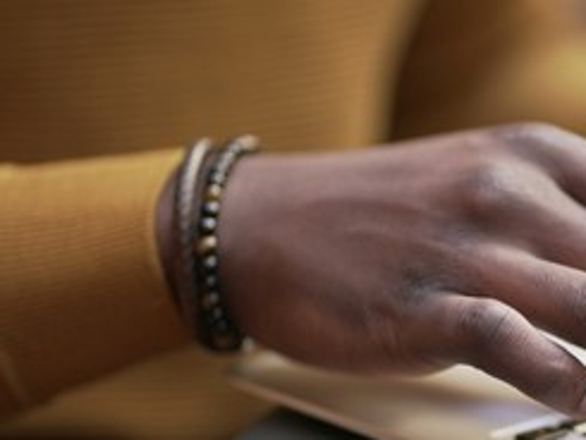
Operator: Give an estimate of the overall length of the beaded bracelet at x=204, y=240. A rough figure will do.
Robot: around 65 mm
